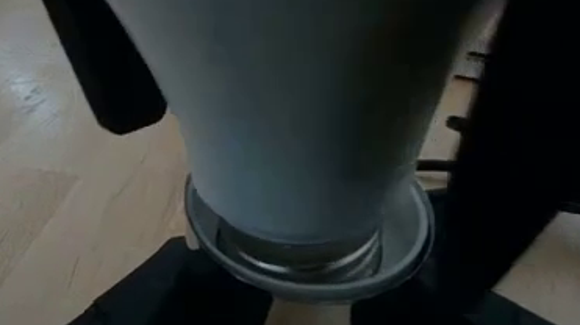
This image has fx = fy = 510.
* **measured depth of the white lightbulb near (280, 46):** 5.0 cm
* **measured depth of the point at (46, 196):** 19.6 cm
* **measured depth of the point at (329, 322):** 8.4 cm
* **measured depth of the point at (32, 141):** 22.5 cm
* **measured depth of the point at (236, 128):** 6.1 cm
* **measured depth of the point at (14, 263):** 16.6 cm
